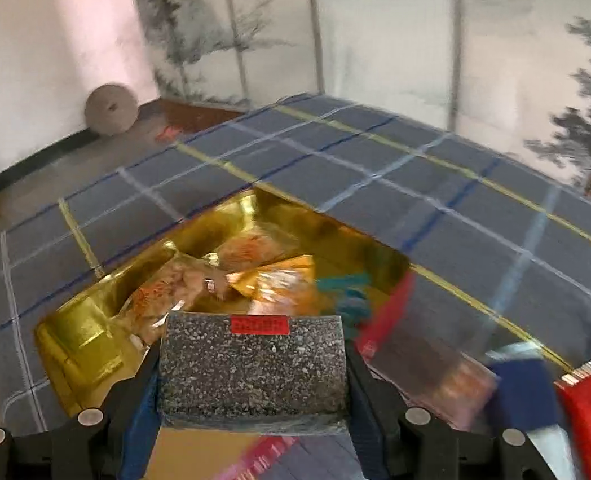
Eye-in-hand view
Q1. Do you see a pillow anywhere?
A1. Nope.

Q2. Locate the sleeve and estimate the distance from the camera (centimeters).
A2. Can't see any sleeve.

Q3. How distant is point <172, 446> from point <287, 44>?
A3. 136.8 centimeters.

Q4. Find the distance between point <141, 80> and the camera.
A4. 266.5 centimeters.

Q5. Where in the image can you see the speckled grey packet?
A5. <252, 361>

